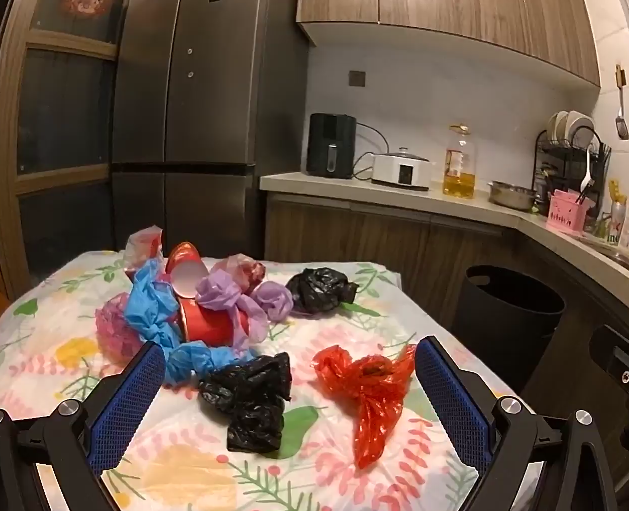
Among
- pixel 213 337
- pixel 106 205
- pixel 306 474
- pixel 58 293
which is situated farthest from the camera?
pixel 106 205

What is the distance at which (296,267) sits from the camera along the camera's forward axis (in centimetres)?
70.6

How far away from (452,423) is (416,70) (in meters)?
1.69

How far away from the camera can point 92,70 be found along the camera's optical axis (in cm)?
90.3

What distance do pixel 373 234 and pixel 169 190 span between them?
2.580 ft

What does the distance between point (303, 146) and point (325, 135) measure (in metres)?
0.29

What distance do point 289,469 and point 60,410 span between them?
22.5cm

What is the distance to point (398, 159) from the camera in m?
1.20

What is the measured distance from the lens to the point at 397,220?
1.05 metres

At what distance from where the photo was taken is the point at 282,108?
1195mm

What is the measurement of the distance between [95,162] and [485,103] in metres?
1.96

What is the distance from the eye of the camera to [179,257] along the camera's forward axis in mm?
378

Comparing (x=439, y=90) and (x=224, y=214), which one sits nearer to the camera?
(x=224, y=214)

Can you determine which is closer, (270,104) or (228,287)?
(228,287)

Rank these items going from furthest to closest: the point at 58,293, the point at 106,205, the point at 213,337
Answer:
the point at 106,205
the point at 58,293
the point at 213,337

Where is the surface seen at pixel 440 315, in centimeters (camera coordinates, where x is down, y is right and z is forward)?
(23.2, 49.9, 111.7)

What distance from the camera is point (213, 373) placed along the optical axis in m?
0.27

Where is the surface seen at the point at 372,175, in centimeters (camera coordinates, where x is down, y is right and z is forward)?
(-38.0, 27.8, 141.4)

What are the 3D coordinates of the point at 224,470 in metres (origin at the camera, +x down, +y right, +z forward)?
(0.180, -0.072, 0.202)

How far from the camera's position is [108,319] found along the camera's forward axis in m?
0.29

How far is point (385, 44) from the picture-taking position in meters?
1.25

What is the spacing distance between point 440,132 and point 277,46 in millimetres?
910

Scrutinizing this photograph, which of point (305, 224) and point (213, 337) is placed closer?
point (213, 337)
